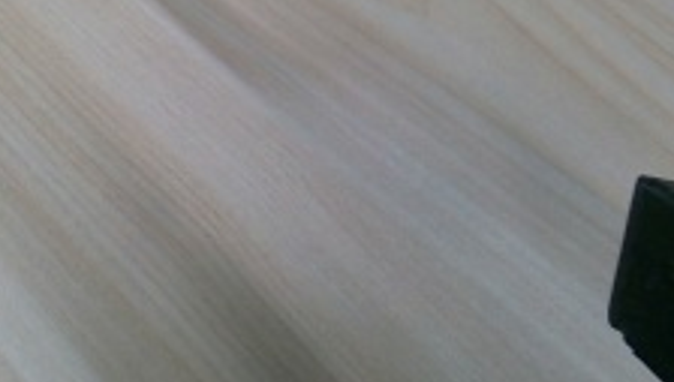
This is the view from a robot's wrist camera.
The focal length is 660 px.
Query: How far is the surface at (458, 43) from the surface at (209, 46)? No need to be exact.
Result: about 6 centimetres
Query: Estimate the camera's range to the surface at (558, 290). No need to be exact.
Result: about 16 centimetres
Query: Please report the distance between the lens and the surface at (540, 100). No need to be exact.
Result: about 17 centimetres
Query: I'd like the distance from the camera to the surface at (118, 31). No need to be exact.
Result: about 16 centimetres
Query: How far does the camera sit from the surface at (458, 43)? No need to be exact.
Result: about 17 centimetres
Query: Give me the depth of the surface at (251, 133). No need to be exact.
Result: about 16 centimetres
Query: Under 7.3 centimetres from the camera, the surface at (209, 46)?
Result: no
